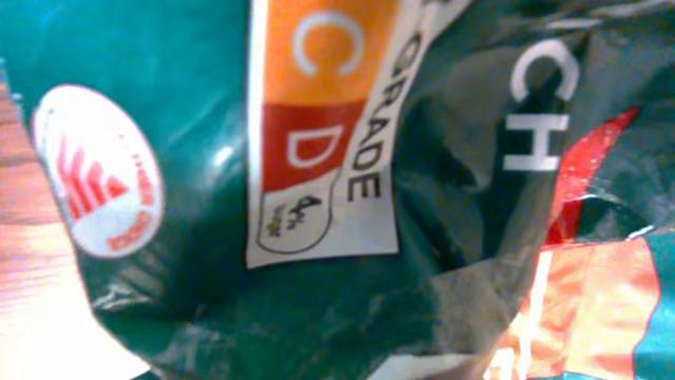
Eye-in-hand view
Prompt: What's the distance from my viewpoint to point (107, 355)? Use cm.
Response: I'd estimate 19.7 centimetres.

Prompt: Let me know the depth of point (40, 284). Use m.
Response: It's 0.182 metres away.

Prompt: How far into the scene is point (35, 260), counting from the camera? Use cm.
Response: About 17.7 centimetres from the camera.

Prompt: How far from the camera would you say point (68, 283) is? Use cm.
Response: 18.1 centimetres or so.

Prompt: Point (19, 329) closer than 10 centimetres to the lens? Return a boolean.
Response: false

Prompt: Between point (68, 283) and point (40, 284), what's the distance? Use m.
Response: It comes to 0.015 metres.

